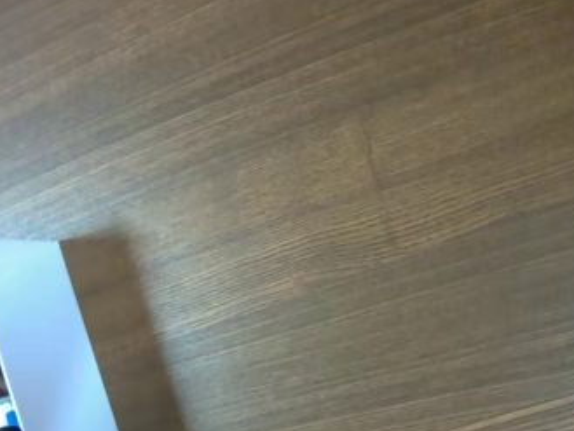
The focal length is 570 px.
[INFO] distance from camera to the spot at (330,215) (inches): 15
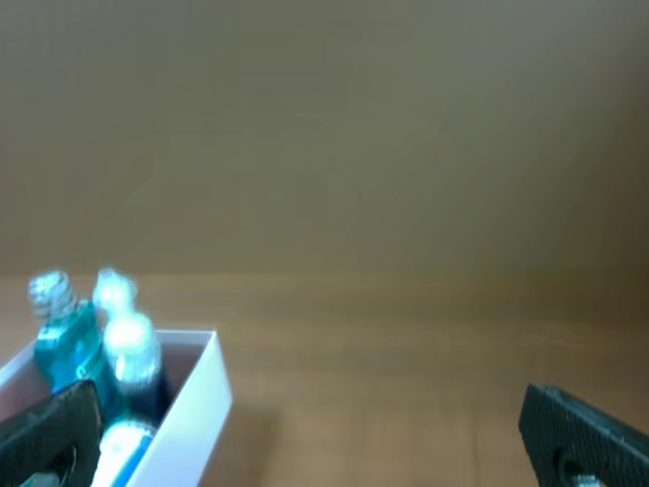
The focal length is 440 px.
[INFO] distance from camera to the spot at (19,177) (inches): 28
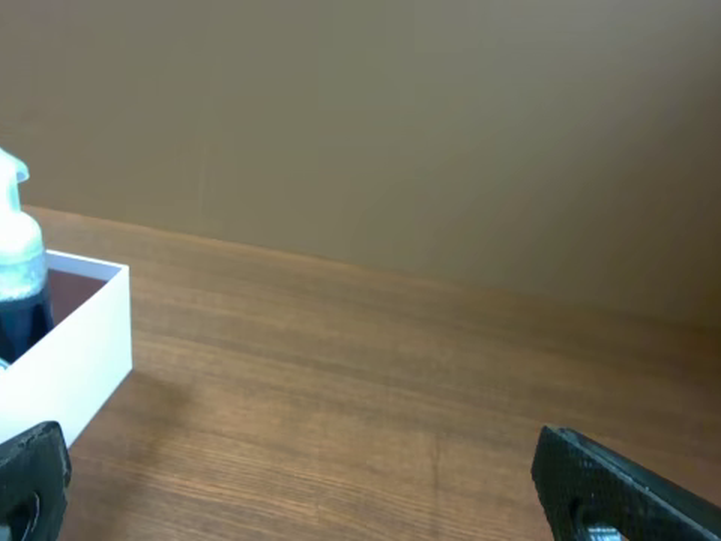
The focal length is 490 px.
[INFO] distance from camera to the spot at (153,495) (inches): 11
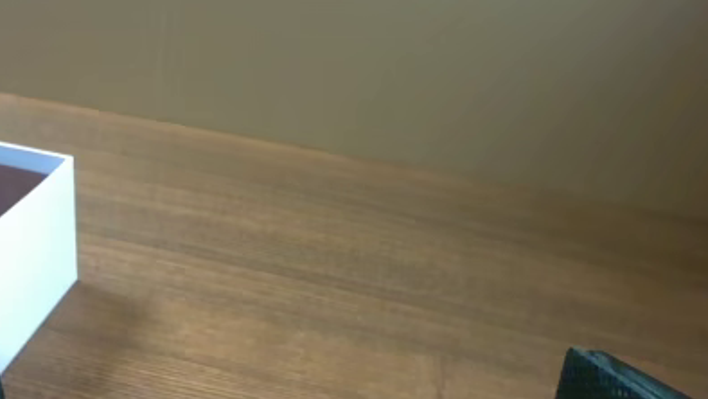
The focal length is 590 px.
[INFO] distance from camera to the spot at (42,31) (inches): 23
